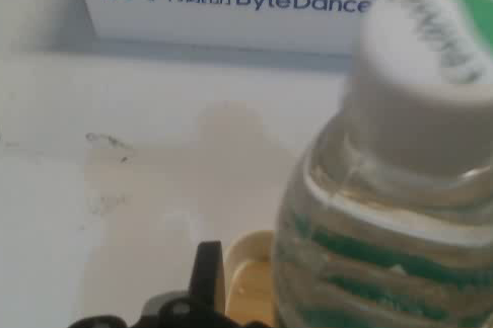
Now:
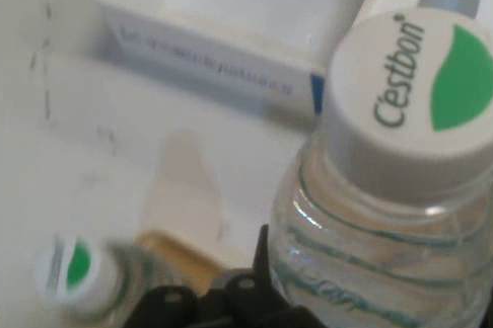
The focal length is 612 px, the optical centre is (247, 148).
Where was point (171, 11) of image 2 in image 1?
out of view
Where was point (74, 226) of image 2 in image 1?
[97, 277]
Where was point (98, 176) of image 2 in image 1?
[112, 196]
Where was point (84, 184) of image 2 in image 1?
[93, 213]
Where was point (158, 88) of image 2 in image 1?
[161, 67]
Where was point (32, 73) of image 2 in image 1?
out of view
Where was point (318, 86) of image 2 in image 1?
out of view
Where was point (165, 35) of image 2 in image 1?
out of view
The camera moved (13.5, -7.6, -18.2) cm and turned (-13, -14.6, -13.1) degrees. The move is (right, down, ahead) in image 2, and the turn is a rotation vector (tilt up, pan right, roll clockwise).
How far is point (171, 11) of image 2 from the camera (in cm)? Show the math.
In image 1: out of view, so can't triangulate
Estimated depth ≈ 55.0 cm
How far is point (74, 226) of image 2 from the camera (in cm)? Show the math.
In image 1: (97, 277)
Lens distortion: small
With the camera's turn undone = (97, 277) rotated by (13, 14.6, 13.1) degrees = (248, 117)
Parallax in x = 248 − 74 = 174 px
Pixels from centre = 248 − 247 = 1 px
Depth = (focal length × move right − pixels from centre × move ahead) ÷ parallax = (612 × 13.5 − 1 × (-18.2)) ÷ 174 = (8262 − (-18.2)) ÷ 174 = 8280.2 ÷ 174 = 47.6 cm
